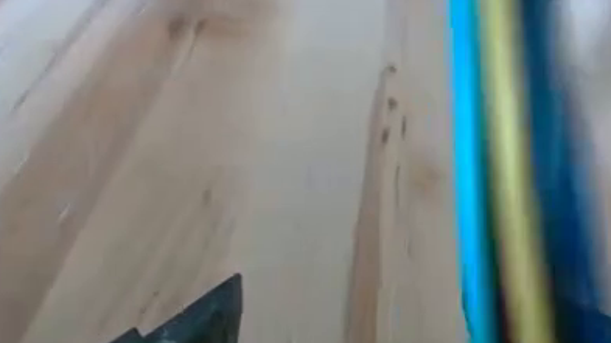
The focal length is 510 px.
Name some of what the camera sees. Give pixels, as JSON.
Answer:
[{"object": "cables", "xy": [510, 227]}]

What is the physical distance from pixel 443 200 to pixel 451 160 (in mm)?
22

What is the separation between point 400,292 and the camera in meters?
0.143

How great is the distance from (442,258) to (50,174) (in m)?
0.126

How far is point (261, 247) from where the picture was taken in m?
0.149

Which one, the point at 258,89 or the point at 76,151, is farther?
the point at 258,89

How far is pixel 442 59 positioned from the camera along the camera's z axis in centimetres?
24.1

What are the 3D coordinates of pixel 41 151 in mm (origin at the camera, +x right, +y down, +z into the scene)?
(-87, -7, 167)

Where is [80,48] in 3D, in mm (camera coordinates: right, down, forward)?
(-94, -51, 213)

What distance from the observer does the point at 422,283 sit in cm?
14.6

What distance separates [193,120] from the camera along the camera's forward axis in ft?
0.615

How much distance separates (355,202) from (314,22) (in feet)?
0.394

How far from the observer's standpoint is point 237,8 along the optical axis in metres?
0.254

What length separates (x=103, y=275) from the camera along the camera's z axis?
0.445ft

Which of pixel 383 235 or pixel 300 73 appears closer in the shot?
pixel 383 235

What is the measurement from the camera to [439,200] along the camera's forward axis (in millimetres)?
172

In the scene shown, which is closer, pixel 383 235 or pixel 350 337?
pixel 350 337

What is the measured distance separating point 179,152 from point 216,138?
0.015 meters
